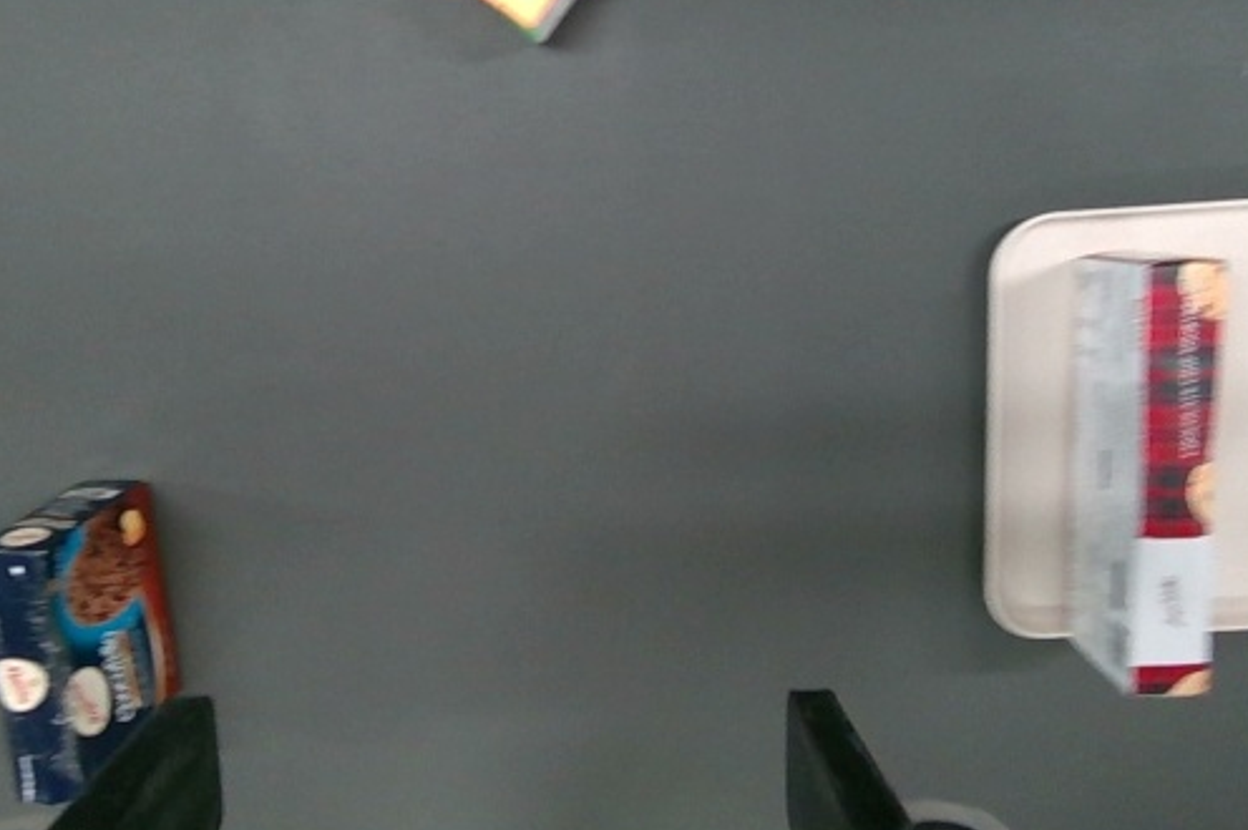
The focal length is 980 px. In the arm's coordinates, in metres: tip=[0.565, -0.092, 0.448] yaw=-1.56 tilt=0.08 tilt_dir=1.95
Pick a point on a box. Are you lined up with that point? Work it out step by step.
Box: at (1143, 471)
Going straight down, the gripper lands at: (594, 331)
Offset right in the image ~ 0.280 m
Offset up in the image ~ -0.061 m
Image right, in the arm's axes = (cos(yaw), sin(yaw)) = (cos(-1.56), sin(-1.56)) = (0.011, -1.000)
Image up, in the arm's axes = (-sin(yaw), cos(yaw)) = (1.000, 0.011)
Move = offset right * image right + offset up * image up = 0.280 * (0.011, -1.000) + (-0.061) * (1.000, 0.011) = (-0.058, -0.281) m
New position = tip + move = (0.565, -0.092) + (-0.058, -0.281) = (0.507, -0.373) m
Distance to move = sqrt((-0.058)**2 + (-0.281)**2) = 0.287 m
Lined up (within 0.02 m)? 0.287 >= 0.02, so no
